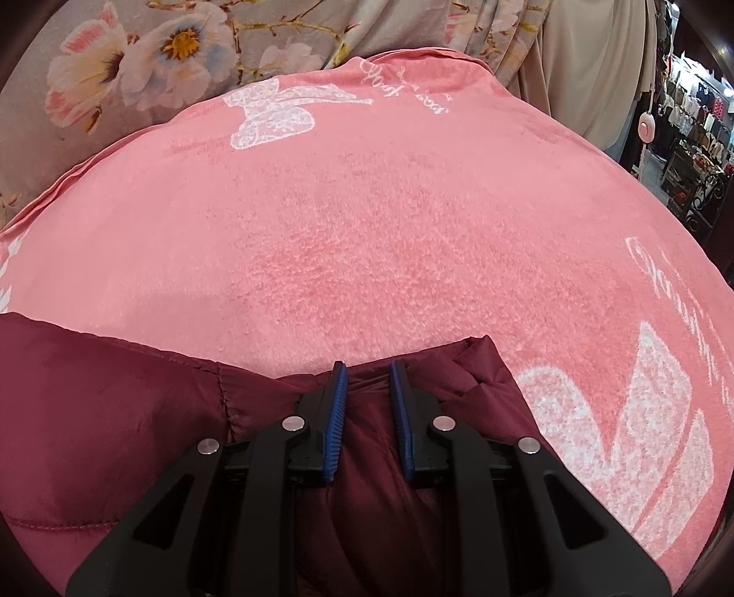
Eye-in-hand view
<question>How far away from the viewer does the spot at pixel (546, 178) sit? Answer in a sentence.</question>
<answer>The depth is 0.241 m.</answer>
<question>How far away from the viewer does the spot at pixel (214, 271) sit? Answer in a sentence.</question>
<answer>The depth is 0.164 m.</answer>
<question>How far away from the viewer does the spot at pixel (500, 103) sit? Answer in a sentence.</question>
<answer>The depth is 0.408 m.</answer>
